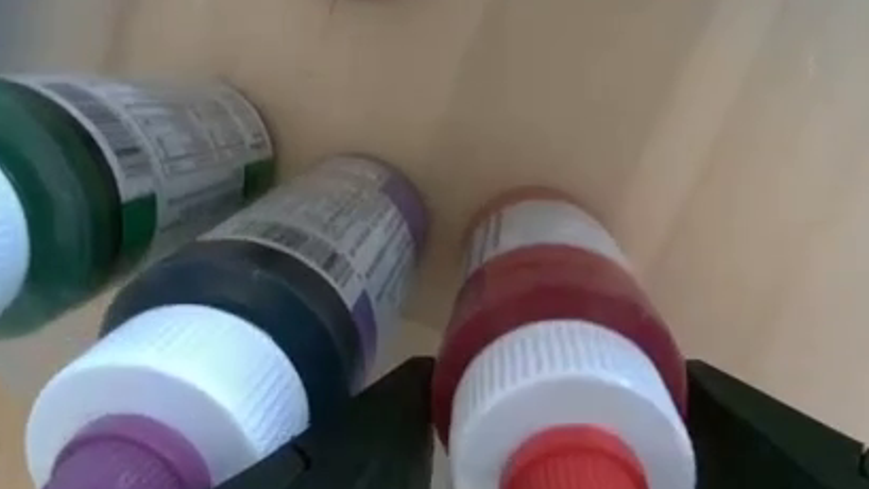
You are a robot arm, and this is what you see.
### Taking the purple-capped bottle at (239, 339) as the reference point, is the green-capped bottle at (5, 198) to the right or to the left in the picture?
left

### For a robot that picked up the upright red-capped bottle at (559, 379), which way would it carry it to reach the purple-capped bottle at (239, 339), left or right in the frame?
left

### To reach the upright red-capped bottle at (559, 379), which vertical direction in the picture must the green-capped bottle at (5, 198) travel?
down

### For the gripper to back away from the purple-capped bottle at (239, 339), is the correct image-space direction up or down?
down

